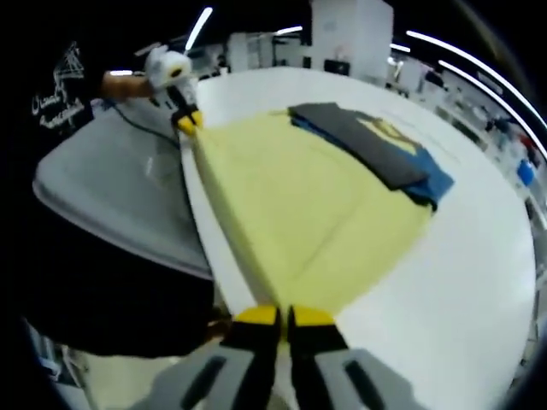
camera to the surface at x=255, y=321 distance pls
(Unit: cm) 8.8
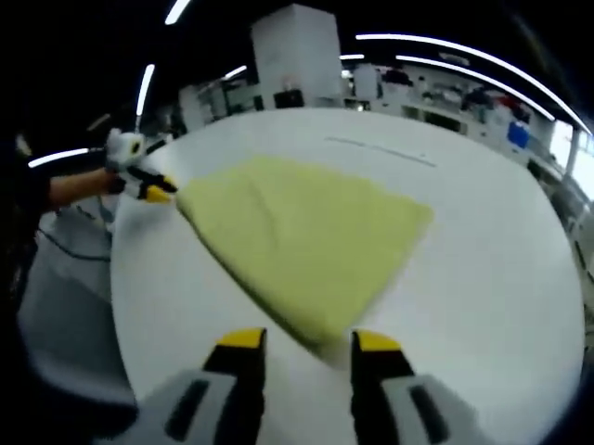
camera to the surface at x=277, y=89 distance pls
(Unit: cm) 209.0
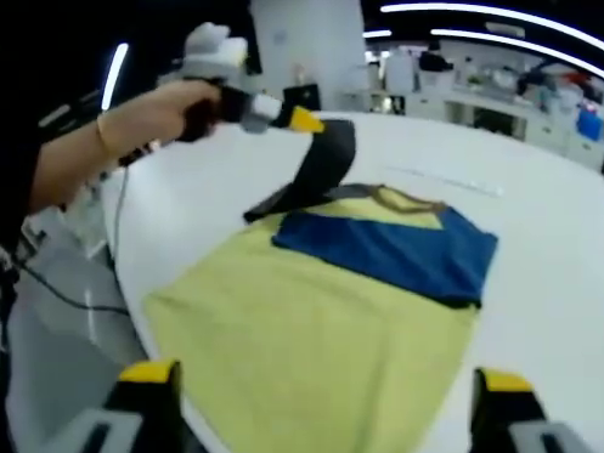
camera to the surface at x=204, y=445 distance pls
(Unit: cm) 15.2
